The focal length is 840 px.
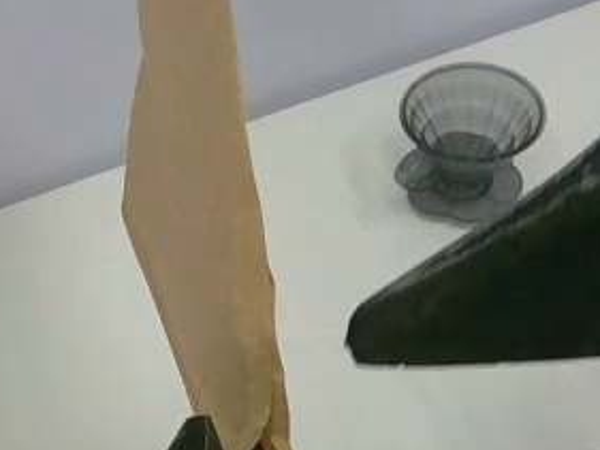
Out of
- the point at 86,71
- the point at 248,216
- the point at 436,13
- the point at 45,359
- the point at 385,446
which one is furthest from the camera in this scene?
the point at 436,13

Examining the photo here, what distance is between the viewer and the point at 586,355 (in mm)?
154

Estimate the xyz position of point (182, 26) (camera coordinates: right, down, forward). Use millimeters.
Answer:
(-15, -25, 109)

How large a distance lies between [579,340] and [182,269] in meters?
0.07

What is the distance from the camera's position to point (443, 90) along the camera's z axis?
0.69 m

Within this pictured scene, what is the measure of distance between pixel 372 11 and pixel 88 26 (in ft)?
0.83

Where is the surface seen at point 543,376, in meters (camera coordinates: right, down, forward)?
(0.171, 0.108, 0.600)

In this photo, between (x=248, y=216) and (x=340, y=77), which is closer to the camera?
(x=248, y=216)

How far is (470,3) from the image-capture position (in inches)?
31.72

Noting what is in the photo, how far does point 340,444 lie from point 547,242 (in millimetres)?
463

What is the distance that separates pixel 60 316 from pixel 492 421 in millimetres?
337

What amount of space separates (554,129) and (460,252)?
0.65 m

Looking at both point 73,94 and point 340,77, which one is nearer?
point 73,94

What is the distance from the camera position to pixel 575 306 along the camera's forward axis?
14.4 cm

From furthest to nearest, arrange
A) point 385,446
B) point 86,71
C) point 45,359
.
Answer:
point 86,71
point 45,359
point 385,446

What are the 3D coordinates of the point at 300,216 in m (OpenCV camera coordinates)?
(-0.002, -0.006, 0.704)

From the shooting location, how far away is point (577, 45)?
817 millimetres

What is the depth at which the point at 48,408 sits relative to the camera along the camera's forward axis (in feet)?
1.96

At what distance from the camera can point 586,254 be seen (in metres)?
0.14

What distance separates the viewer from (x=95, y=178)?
0.74m

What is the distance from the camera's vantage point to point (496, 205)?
690 millimetres

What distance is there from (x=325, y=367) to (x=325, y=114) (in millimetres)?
263

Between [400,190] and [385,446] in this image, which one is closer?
[385,446]
